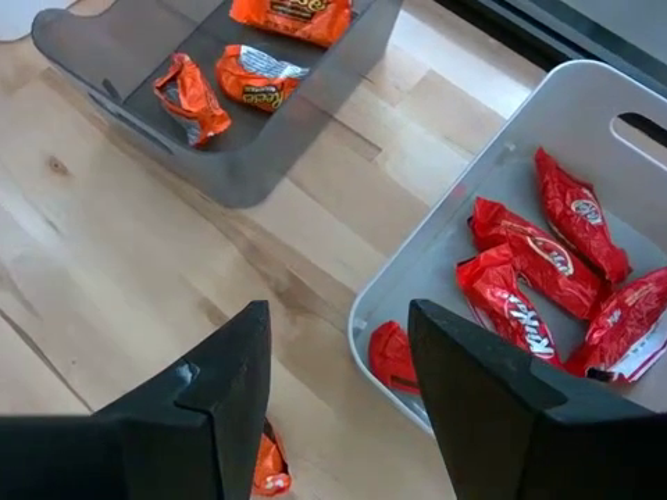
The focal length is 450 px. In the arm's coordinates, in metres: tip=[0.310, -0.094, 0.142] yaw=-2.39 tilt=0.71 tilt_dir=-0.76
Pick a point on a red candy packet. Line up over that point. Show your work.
Red candy packet: at (392, 370)
Going straight down, the gripper lands at: (342, 371)
Offset right in the image ~ 0.025 m
Offset up in the image ~ -0.001 m
Image right, in the arm's axes = (cos(yaw), sin(yaw)) = (cos(-2.39), sin(-2.39)) = (-0.731, -0.683)
Image up, in the arm's axes = (-sin(yaw), cos(yaw)) = (0.683, -0.731)
Move = offset right * image right + offset up * image up = 0.025 * (-0.731, -0.683) + (-0.001) * (0.683, -0.731) = (-0.019, -0.016) m
Goal = tip + move = (0.310, -0.094) + (-0.019, -0.016) = (0.291, -0.110) m
Length of the move = sqrt((-0.019)**2 + (-0.016)**2) = 0.025 m
Lined up before moving (within 0.02 m)? 0.025 >= 0.02, so no
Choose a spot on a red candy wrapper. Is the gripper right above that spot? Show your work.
Red candy wrapper: at (571, 206)
Going straight down, the gripper lands at: (342, 371)
Offset right in the image ~ 0.134 m
Offset up in the image ~ 0.090 m
Image right, in the arm's axes = (cos(yaw), sin(yaw)) = (cos(-2.39), sin(-2.39)) = (-0.731, -0.683)
Image up, in the arm's axes = (-sin(yaw), cos(yaw)) = (0.683, -0.731)
Move = offset right * image right + offset up * image up = 0.134 * (-0.731, -0.683) + 0.090 * (0.683, -0.731) = (-0.036, -0.157) m
Goal = tip + move = (0.310, -0.094) + (-0.036, -0.157) = (0.274, -0.251) m
Length of the move = sqrt((-0.036)**2 + (-0.157)**2) = 0.161 m
Lined up (within 0.02 m)? 0.161 >= 0.02, so no
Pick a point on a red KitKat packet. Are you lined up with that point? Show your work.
Red KitKat packet: at (556, 272)
Going straight down, the gripper lands at: (342, 371)
Offset right in the image ~ 0.119 m
Offset up in the image ~ 0.051 m
Image right, in the arm's axes = (cos(yaw), sin(yaw)) = (cos(-2.39), sin(-2.39)) = (-0.731, -0.683)
Image up, in the arm's axes = (-sin(yaw), cos(yaw)) = (0.683, -0.731)
Move = offset right * image right + offset up * image up = 0.119 * (-0.731, -0.683) + 0.051 * (0.683, -0.731) = (-0.052, -0.119) m
Goal = tip + move = (0.310, -0.094) + (-0.052, -0.119) = (0.258, -0.213) m
Length of the move = sqrt((-0.052)**2 + (-0.119)**2) = 0.130 m
Lined up (within 0.02 m)? 0.130 >= 0.02, so no
